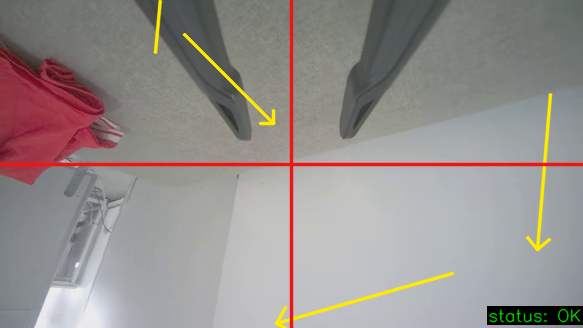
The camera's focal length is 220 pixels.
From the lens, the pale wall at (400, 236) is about 16 inches away.
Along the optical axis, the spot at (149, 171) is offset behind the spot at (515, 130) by 5 inches.
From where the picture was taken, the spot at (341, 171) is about 21 inches away.
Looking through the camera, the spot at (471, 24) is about 7 inches away.
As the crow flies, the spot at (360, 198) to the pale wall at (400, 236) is 4 inches.
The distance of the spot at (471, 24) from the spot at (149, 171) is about 23 inches.
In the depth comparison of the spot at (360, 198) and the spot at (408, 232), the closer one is the spot at (408, 232).
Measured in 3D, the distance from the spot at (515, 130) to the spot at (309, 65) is 17 inches.
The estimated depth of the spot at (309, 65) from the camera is 8 inches.
